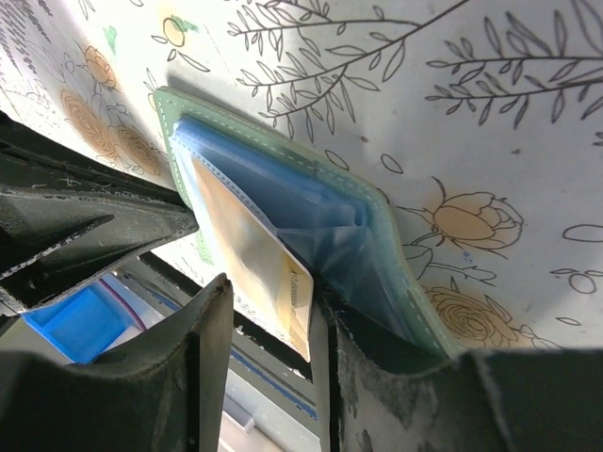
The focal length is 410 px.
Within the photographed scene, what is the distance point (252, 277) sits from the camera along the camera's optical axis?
0.519 feet

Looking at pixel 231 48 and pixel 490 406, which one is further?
pixel 231 48

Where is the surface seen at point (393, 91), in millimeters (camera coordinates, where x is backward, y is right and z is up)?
(-82, 18, 27)

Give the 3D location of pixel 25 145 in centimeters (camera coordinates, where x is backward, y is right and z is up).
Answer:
(-14.4, -10.3, 3.0)

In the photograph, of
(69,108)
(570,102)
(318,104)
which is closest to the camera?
(570,102)

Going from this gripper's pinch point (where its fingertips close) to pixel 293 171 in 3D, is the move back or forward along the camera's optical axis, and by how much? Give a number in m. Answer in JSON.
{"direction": "back", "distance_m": 0.032}

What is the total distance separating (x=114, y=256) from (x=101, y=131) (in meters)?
0.064

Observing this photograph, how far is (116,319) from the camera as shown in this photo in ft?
2.531

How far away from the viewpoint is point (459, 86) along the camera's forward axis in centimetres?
7.4

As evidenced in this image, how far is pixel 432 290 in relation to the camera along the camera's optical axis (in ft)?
0.388

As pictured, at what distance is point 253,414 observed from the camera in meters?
0.535

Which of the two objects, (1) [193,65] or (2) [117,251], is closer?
(1) [193,65]

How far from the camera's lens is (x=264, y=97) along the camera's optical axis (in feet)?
0.347

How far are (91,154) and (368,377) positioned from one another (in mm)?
219

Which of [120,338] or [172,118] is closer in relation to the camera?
[172,118]

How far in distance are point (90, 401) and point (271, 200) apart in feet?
0.278

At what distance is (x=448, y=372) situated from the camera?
0.134 feet

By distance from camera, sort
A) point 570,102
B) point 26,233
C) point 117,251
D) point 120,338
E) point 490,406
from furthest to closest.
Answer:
point 120,338, point 117,251, point 26,233, point 570,102, point 490,406

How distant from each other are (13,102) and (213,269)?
17.7cm

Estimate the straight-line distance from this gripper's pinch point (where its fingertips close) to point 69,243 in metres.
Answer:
0.087

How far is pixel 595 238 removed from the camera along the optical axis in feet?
0.256

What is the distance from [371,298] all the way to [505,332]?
0.118 feet

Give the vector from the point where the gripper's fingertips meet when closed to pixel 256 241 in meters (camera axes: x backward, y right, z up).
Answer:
(0.011, -0.003, 0.015)

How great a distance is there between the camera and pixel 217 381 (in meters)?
0.114

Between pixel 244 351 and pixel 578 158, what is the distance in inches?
11.24

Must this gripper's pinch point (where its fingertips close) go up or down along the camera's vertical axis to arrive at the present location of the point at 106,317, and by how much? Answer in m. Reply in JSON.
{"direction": "down", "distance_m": 0.158}

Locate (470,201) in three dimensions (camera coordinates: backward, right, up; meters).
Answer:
(-0.089, 0.036, 0.005)
